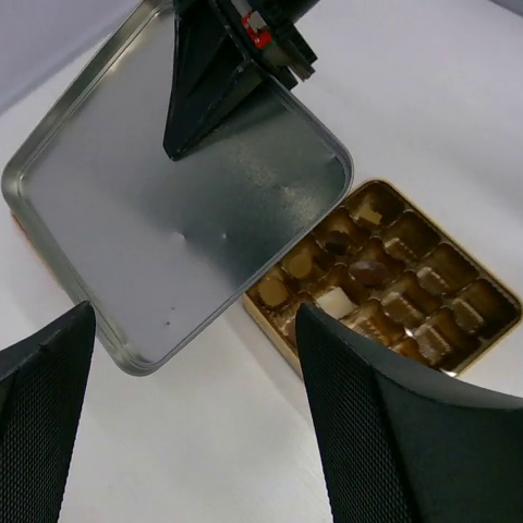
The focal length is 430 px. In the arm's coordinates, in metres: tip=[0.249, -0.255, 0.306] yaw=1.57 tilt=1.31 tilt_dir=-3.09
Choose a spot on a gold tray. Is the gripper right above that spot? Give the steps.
Gold tray: at (425, 300)
Spot straight below the gripper: (254, 405)
Gap right in the image ≈ 0.160 m
Gap up in the image ≈ 0.082 m
Image right, in the arm's axes = (cos(yaw), sin(yaw)) = (cos(1.57), sin(1.57)) = (0.001, 1.000)
Image up, in the arm's axes = (-sin(yaw), cos(yaw)) = (-1.000, 0.001)
Move = gap right × image right + gap up × image up = 0.160 × (0.001, 1.000) + 0.082 × (-1.000, 0.001) = (-0.082, 0.160) m
New position = tip + move = (0.249, -0.255) + (-0.082, 0.160) = (0.167, -0.095) m
Distance to move = √((-0.082)² + 0.160²) = 0.180 m
Lined up (within 0.02 m)? 0.180 ≥ 0.02, so no
